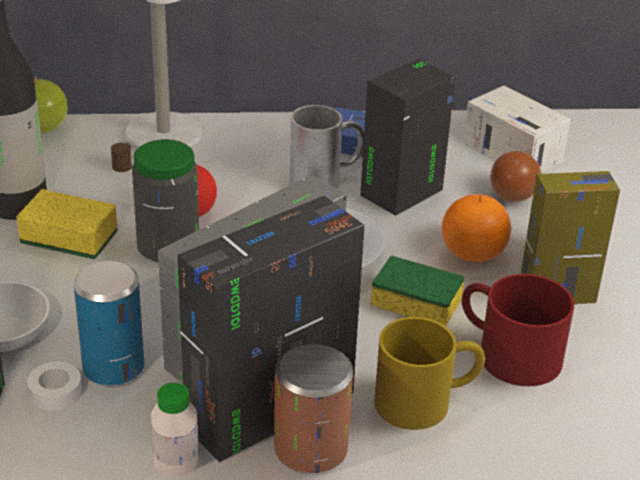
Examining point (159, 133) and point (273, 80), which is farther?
point (273, 80)

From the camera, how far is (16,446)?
120.9 centimetres

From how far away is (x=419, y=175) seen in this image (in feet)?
5.11

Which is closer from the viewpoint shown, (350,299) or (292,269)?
(292,269)

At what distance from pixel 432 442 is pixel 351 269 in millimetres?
202

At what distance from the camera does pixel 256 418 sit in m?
1.20

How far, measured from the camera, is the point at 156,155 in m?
1.41

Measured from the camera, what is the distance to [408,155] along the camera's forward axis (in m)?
1.52

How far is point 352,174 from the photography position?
5.381ft

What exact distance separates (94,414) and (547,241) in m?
0.53

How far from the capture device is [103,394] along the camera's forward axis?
4.181 ft

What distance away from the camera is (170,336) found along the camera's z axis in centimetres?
126.9

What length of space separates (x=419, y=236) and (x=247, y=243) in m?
0.44

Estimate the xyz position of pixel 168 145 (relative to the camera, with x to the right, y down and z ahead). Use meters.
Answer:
(-0.178, -0.111, 1.426)

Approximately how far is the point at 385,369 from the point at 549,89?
40.89 inches

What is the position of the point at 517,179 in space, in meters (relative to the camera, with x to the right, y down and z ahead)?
(0.253, -0.077, 1.555)

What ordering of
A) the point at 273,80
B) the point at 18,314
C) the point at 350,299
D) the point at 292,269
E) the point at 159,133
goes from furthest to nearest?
the point at 273,80 > the point at 159,133 > the point at 18,314 > the point at 350,299 > the point at 292,269
